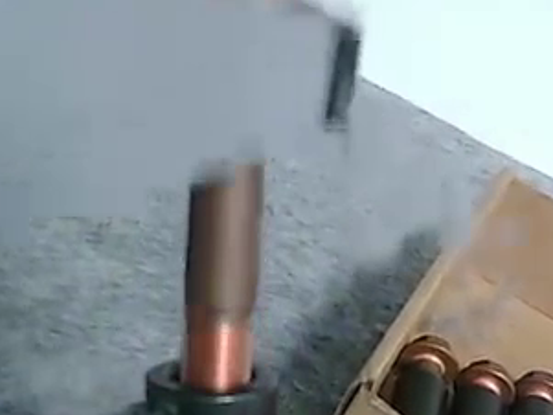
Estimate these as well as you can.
> What is the depth value of pixel column 247, row 142?
a) 4.9 cm
b) 20.4 cm
c) 10.0 cm
c
> hey which is further back, pixel column 70, row 89 or the bolt at column 226, row 259
a) pixel column 70, row 89
b) the bolt at column 226, row 259
b
> Is pixel column 70, row 296 or pixel column 408, row 32 the nearer one?
a) pixel column 70, row 296
b) pixel column 408, row 32
a
> Give me the range from the camera to pixel column 30, row 265.
a) 27.2 cm
b) 53.2 cm
c) 104.3 cm
a
> Compared with pixel column 416, row 11, is pixel column 129, row 239 farther from the camera?
a) No
b) Yes
a
